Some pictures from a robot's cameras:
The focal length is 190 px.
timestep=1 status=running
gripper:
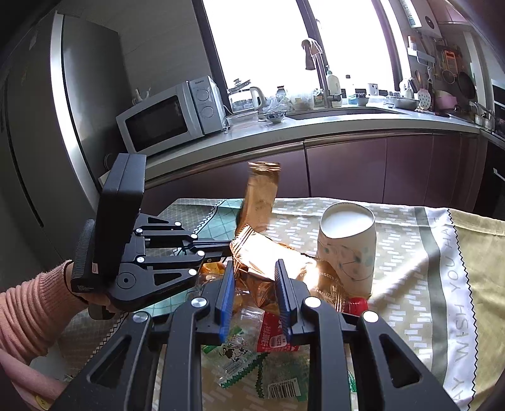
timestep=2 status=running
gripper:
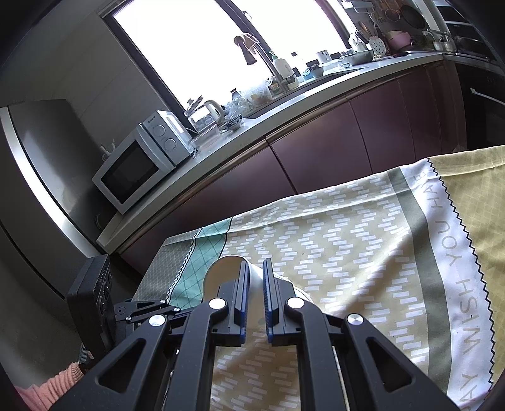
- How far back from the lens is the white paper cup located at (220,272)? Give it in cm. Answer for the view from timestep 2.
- ~13.9 cm
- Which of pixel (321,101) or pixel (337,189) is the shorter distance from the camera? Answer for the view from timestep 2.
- pixel (337,189)
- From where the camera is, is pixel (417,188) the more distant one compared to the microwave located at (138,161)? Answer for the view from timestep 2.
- no
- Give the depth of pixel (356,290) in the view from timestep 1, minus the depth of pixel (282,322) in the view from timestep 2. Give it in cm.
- 9.8 cm
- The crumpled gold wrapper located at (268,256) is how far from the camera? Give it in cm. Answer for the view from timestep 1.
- ~14.7 cm
